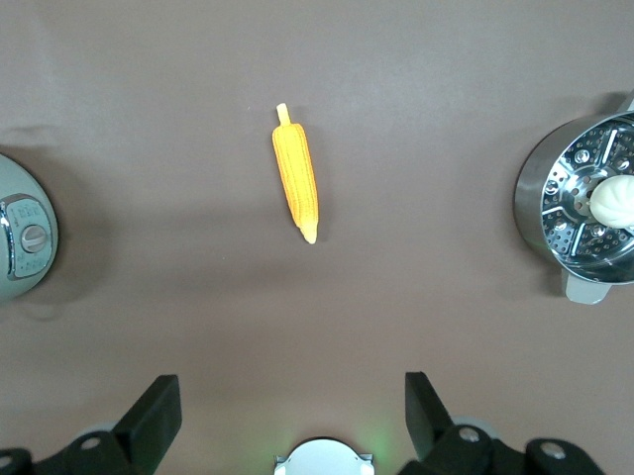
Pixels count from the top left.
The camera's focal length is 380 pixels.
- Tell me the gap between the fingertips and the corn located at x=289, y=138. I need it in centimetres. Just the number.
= 42.8
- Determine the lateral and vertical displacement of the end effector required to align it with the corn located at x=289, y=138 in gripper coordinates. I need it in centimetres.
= left 2.7, then up 15.7
